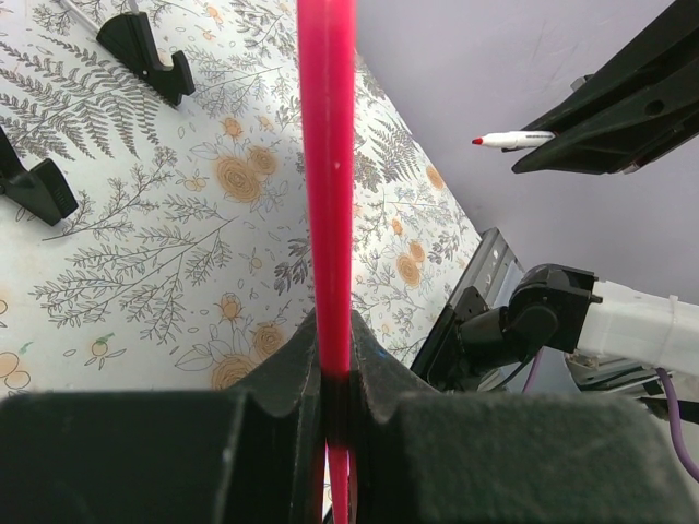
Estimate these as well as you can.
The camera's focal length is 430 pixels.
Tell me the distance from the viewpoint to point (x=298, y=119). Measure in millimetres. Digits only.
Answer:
459
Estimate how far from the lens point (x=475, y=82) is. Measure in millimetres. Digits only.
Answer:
625
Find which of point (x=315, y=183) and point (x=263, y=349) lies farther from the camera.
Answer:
point (x=263, y=349)
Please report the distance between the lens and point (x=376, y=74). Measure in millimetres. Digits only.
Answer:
681
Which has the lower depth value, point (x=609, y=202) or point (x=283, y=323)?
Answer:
point (x=283, y=323)
